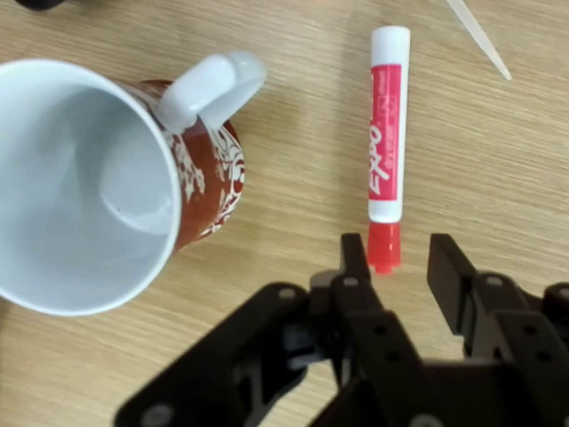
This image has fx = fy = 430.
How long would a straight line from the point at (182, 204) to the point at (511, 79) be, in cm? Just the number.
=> 17
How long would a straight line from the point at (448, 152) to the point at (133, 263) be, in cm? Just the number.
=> 16
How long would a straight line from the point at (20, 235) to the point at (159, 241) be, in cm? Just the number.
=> 7
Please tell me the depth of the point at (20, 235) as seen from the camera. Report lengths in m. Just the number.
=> 0.19
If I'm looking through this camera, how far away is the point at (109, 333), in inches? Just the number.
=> 11
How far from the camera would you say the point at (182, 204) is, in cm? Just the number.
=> 15
